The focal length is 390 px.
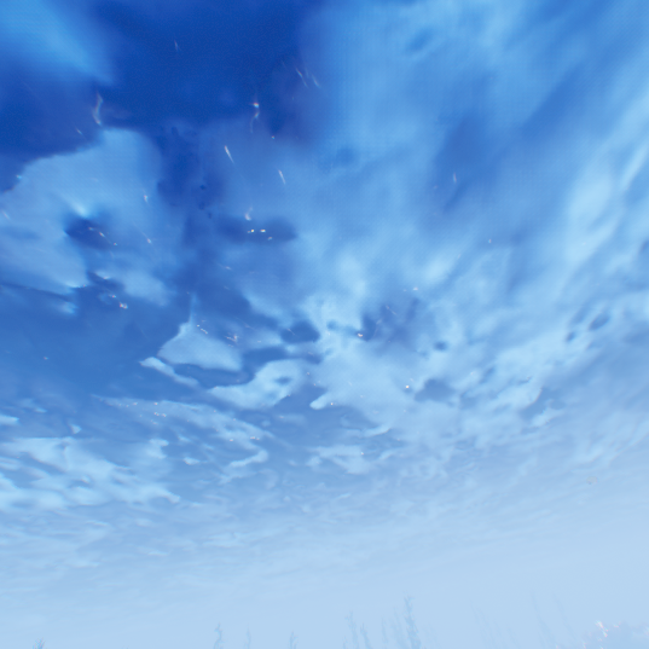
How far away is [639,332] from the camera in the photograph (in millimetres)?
13872

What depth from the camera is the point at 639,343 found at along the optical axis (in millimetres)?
14456

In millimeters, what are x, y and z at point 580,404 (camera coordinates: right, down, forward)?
(11890, 3706, 17905)

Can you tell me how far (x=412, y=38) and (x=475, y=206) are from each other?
379 cm

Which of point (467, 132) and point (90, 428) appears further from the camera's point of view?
point (90, 428)

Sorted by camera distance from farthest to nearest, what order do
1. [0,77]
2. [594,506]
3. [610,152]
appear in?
[594,506] → [610,152] → [0,77]

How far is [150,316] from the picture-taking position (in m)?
9.97

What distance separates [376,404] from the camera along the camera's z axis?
15.2 m

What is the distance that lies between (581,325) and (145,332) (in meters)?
13.7

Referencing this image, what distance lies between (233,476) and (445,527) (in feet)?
78.0

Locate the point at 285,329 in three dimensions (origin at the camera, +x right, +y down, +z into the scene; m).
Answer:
(-1.11, 0.14, 11.08)

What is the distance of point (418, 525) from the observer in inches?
1254

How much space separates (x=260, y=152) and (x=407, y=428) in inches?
539

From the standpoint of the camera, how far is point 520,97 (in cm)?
708

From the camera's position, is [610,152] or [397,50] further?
[610,152]

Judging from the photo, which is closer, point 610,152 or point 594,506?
point 610,152

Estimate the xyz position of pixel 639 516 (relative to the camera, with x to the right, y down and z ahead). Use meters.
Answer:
(35.83, 21.84, 43.81)

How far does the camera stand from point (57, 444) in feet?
46.5

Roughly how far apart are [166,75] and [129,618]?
2460 inches

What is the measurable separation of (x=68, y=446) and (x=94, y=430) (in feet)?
5.33

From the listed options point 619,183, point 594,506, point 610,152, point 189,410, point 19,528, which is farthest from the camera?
point 594,506

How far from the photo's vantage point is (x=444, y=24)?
6087mm

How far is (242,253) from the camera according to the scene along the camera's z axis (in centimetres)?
887
